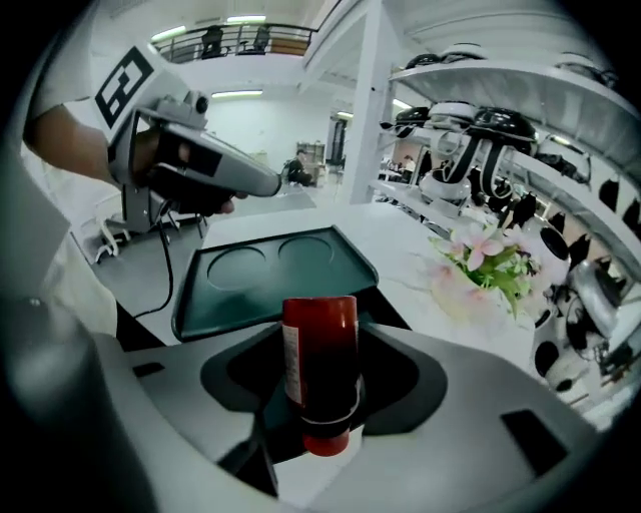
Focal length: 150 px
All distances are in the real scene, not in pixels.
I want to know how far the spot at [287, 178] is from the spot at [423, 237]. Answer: 388.7 centimeters
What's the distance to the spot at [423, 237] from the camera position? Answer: 43.6 centimeters
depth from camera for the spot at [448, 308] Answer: 23.5 centimeters
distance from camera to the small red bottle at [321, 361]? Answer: 8.1 centimeters
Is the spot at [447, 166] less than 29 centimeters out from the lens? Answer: no
